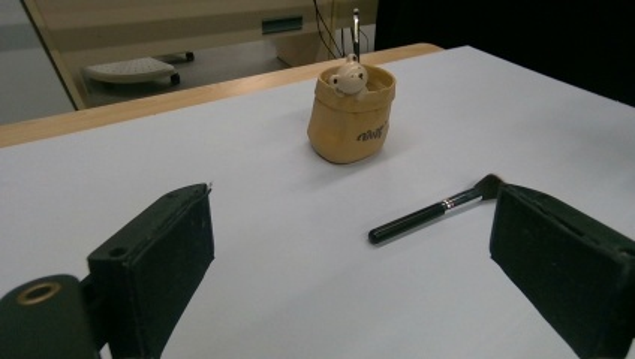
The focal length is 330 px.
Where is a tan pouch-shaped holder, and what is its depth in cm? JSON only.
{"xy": [346, 130], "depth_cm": 30.7}
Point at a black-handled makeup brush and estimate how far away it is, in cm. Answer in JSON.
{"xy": [484, 190], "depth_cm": 29.5}
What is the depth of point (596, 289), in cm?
6.2
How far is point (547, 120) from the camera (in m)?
0.427
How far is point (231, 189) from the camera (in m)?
0.299
